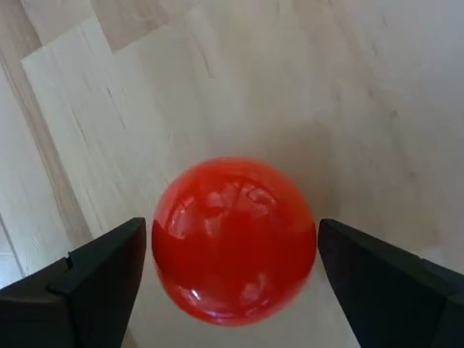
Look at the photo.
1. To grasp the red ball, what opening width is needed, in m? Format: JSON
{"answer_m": 0.054}
